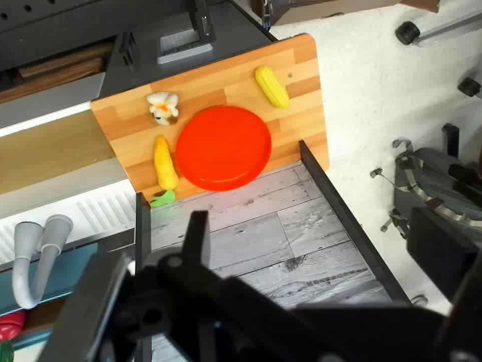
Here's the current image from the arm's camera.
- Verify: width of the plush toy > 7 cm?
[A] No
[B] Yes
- A
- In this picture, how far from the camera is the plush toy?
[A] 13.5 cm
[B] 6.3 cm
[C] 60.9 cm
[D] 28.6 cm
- C
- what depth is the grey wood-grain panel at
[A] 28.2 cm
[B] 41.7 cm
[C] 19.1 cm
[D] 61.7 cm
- D
